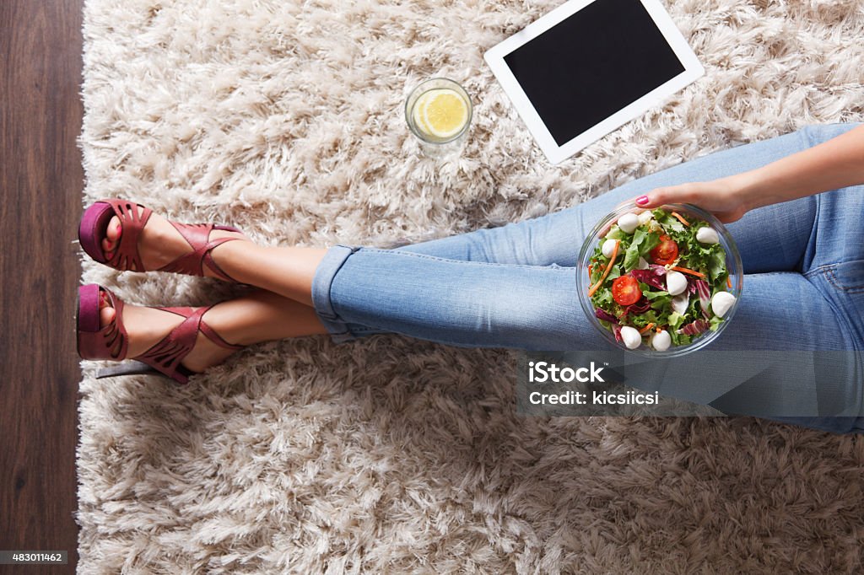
the high-heeled sandal located at (119, 340) camera depth	106.2 centimeters
width of the high-heeled sandal located at (119, 340) in scene	9.6 centimeters
distance from the high-heeled sandal located at (119, 340) to the lemon slice located at (440, 113)	53.3 centimeters
required jaw opening for the lemon slice located at (440, 113)	7.0 centimeters
